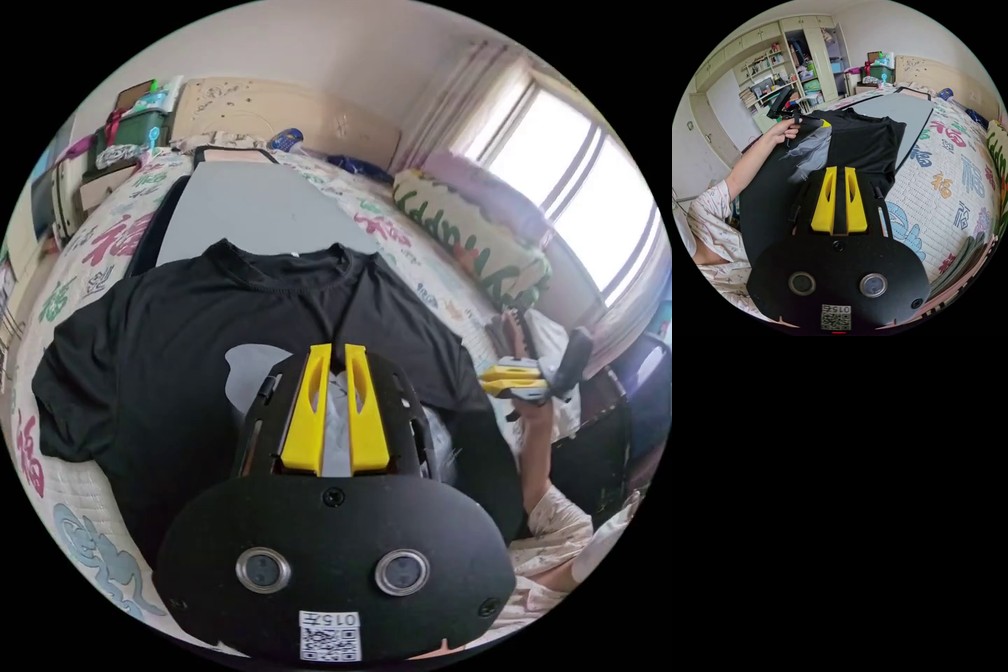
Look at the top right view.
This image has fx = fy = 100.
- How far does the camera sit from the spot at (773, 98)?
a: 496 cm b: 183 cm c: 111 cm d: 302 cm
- b
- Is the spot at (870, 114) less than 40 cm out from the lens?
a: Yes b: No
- b
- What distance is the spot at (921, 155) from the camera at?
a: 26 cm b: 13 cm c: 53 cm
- a
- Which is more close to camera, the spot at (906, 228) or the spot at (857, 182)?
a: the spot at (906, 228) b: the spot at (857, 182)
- b
